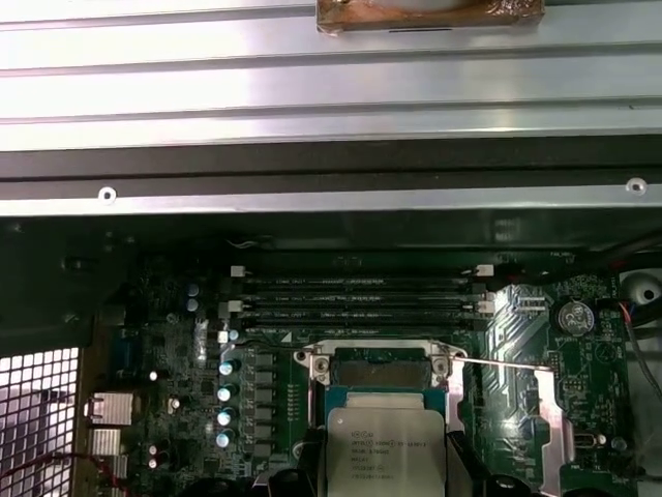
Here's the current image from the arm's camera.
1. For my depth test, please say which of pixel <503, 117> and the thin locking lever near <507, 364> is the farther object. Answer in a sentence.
It would be pixel <503, 117>.
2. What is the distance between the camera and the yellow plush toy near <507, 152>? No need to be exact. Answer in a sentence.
This photo doesn't show any yellow plush toy.
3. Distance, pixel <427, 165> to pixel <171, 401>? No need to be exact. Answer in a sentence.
It comes to 22cm.
